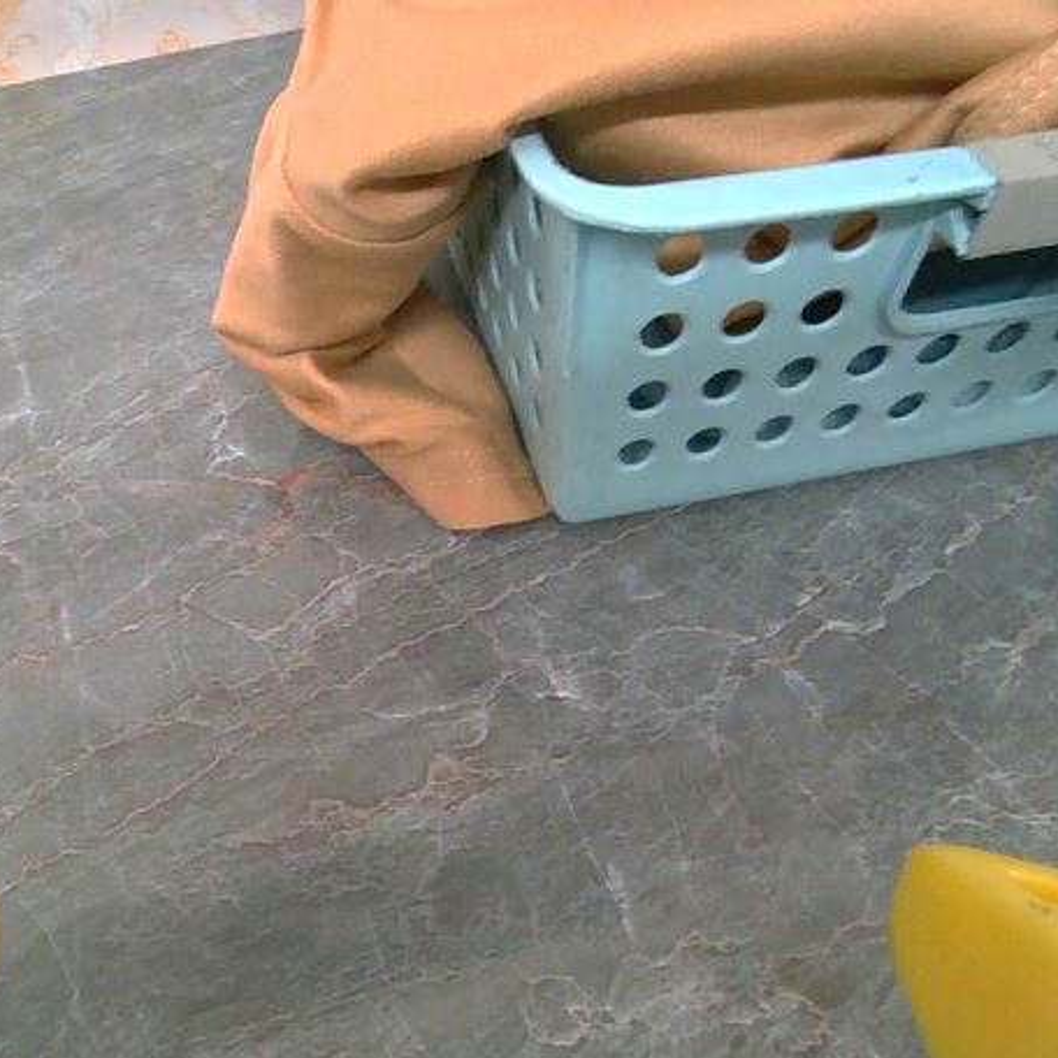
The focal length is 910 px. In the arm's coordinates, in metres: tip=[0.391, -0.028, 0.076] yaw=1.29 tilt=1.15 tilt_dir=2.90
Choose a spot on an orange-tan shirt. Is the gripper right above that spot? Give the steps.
Orange-tan shirt: pixel (386, 258)
Where the gripper would land: (476, 1029)
Error right in the image ≈ -0.010 m
Error up in the image ≈ 0.117 m
Image right, in the arm's axes = (cos(yaw), sin(yaw)) = (cos(1.29), sin(1.29)) = (0.277, 0.961)
Image up, in the arm's axes = (-sin(yaw), cos(yaw)) = (-0.961, 0.277)
Move = error right × image right + error up × image up = -0.010 × (0.277, 0.961) + 0.117 × (-0.961, 0.277) = (-0.115, 0.023) m
Target = tip + move = (0.391, -0.028) + (-0.115, 0.023) = (0.276, -0.005) m
Distance to move = √((-0.115)² + 0.023²) = 0.117 m
Lined up (within 0.02 m)? 0.117 ≥ 0.02, so no
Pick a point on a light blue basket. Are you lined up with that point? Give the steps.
Light blue basket: pixel (778, 395)
Where the gripper would land: (476, 1029)
Error right in the image ≈ 0.063 m
Error up in the image ≈ 0.102 m
Image right, in the arm's axes = (cos(yaw), sin(yaw)) = (cos(1.29), sin(1.29)) = (0.277, 0.961)
Image up, in the arm's axes = (-sin(yaw), cos(yaw)) = (-0.961, 0.277)
Move = error right × image right + error up × image up = 0.063 × (0.277, 0.961) + 0.102 × (-0.961, 0.277) = (-0.081, 0.089) m
Target = tip + move = (0.391, -0.028) + (-0.081, 0.089) = (0.310, 0.061) m
Distance to move = √((-0.081)² + 0.089²) = 0.120 m
Lined up (within 0.02 m)? 0.120 ≥ 0.02, so no
